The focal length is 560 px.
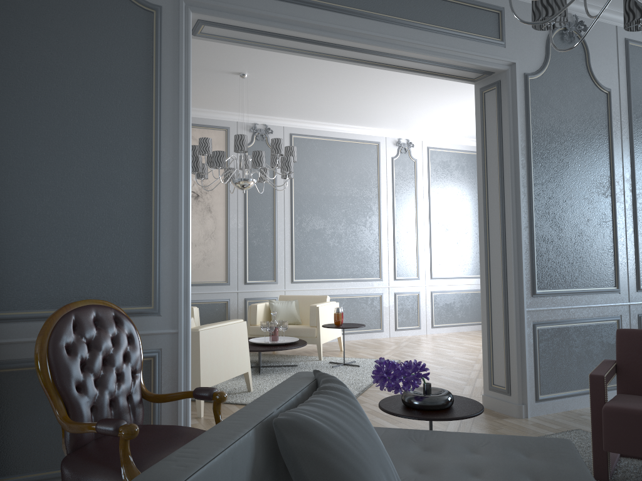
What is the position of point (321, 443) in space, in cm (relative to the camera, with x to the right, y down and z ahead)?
(0, 39, 102)

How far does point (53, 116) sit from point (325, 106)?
13.7 feet

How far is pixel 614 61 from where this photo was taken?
13.1 feet

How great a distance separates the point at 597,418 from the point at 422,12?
2.35 metres

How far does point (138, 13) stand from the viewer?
257 cm

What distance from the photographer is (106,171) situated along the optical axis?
2.46m

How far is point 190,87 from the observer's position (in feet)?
8.75

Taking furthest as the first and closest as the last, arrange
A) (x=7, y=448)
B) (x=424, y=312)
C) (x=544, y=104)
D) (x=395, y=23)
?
(x=424, y=312) > (x=544, y=104) > (x=395, y=23) > (x=7, y=448)

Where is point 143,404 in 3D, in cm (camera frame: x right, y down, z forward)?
(-73, 72, 230)

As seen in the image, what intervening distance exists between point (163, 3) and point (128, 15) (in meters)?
0.18

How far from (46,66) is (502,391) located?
3117mm

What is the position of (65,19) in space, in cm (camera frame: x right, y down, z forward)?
(-112, -92, 243)

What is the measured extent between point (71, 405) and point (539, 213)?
289 cm

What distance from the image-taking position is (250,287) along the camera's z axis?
650 cm

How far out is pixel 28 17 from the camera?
2368 mm

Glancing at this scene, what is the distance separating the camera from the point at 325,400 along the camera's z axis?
46.5 inches

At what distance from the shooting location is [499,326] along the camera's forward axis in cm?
358

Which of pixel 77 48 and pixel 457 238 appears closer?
pixel 77 48

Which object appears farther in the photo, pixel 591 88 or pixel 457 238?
pixel 457 238

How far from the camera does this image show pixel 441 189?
7783 millimetres

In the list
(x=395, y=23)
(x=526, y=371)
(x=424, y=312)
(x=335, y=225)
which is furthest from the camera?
(x=424, y=312)

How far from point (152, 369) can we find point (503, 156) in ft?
8.10

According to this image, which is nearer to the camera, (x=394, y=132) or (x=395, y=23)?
(x=395, y=23)
